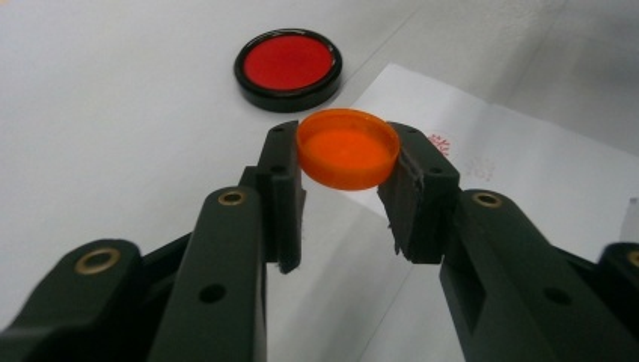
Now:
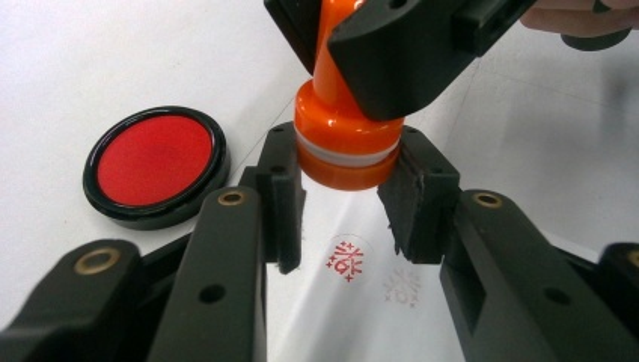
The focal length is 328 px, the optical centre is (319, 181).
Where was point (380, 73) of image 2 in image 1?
moved
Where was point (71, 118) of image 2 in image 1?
[213, 35]
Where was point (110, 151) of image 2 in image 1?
[255, 53]
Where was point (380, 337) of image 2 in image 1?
hidden
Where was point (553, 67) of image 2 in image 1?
[622, 32]
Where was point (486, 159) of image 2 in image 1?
[550, 94]
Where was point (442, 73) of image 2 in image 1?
moved
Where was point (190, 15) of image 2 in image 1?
out of view
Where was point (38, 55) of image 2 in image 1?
out of view
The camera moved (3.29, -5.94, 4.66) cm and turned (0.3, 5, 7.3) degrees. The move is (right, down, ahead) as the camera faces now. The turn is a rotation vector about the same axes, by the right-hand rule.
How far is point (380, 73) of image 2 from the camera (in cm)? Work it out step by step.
In image 1: it moved, so can't triangulate
Depth by eye: about 5.7 cm
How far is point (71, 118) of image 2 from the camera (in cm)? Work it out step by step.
In image 1: (213, 35)
Lens distortion: small
Without the rotation = (213, 35) rotated by (-0.3, -5, -7.3) degrees = (162, 49)
Disparity in x = 162 - 71 = 91 px
Pixels from centre = 162 - 319 = -157 px
Depth = (focal length * move right - pixels from centre * move ahead) / disparity = (328 * 3.29 - (-157) * 4.66) / 91 = (1079.12 - (-731.62)) / 91 = 1810.74 / 91 = 19.9 cm
